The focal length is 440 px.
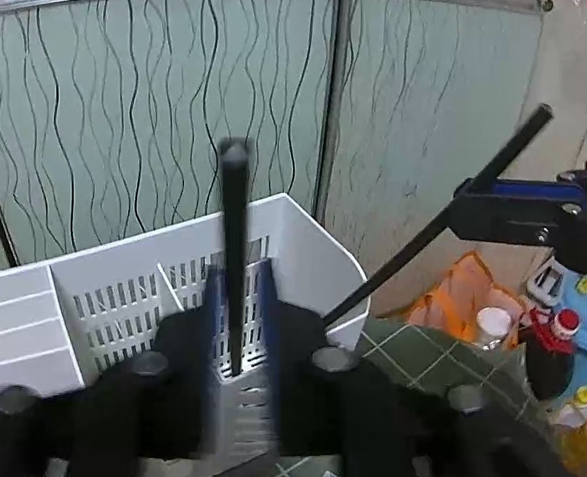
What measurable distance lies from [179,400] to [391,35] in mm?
541

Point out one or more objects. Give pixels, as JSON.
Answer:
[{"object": "black chopstick", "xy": [234, 242]}]

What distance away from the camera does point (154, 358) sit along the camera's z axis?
0.083 metres

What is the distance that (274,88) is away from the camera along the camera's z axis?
1.669 feet

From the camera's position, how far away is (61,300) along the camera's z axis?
183 mm

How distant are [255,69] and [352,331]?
37.2 cm

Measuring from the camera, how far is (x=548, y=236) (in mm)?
133

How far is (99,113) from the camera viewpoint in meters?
0.443

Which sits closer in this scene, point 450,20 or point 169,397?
point 169,397

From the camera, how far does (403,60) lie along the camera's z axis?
1.771ft

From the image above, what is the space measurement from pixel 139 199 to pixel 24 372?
1.370ft

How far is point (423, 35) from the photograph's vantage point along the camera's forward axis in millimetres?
529

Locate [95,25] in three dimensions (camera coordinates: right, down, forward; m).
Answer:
(-0.204, -0.220, 0.380)

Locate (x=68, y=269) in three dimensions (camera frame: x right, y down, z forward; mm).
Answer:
(-108, 18, 191)

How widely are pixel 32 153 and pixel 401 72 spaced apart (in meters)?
0.486

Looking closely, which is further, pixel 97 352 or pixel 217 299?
pixel 97 352

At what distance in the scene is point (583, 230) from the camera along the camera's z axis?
0.119m

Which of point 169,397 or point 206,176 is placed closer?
point 169,397
